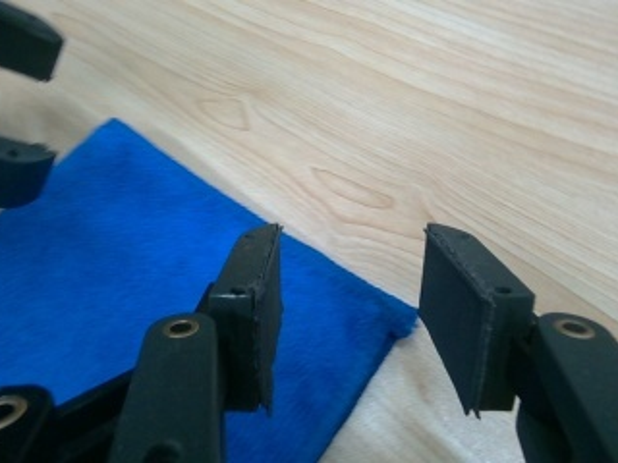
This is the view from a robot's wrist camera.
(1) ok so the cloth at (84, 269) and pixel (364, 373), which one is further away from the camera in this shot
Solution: cloth at (84, 269)
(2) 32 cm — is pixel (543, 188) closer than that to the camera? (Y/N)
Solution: Y.
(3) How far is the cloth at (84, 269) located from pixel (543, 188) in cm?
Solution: 17.7
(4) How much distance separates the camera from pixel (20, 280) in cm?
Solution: 15.6
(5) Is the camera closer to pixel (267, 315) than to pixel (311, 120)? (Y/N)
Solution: Y.
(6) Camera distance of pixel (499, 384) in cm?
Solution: 7.4
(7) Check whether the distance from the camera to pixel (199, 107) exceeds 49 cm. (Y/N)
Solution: N.
